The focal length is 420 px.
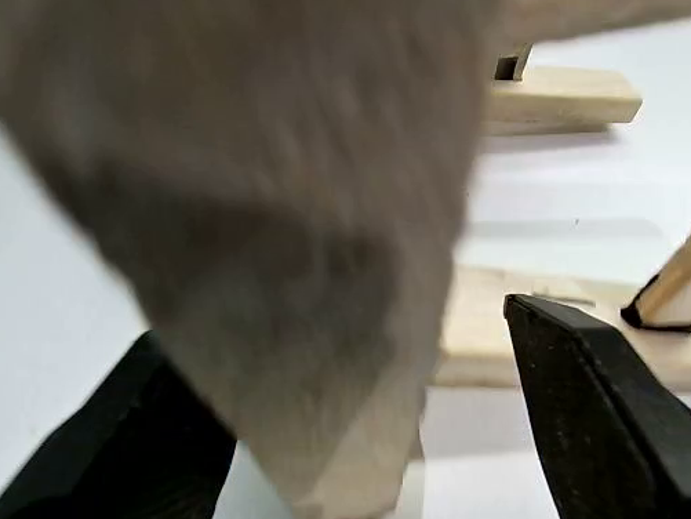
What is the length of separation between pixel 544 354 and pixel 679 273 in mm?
102

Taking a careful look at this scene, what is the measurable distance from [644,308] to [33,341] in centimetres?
22.2

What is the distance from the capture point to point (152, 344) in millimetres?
69

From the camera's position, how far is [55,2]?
0.040m

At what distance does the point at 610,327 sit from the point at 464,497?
8.6 cm

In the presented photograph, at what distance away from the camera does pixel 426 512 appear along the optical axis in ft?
0.400

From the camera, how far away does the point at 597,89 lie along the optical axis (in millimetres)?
276

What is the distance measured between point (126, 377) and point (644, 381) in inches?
3.00

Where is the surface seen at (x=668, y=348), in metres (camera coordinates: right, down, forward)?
(0.121, 0.033, 0.149)

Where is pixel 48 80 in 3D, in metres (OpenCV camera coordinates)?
(-0.028, -0.017, 0.043)

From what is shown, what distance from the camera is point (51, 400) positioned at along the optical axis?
0.458ft

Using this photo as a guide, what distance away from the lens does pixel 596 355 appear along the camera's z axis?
62mm

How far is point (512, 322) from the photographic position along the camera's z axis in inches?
3.81

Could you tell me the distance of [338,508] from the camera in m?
0.108

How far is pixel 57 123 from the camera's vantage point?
0.148 feet

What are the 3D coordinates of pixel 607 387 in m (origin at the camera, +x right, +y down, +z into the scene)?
(0.038, 0.018, 0.057)

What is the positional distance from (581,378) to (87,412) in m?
0.073
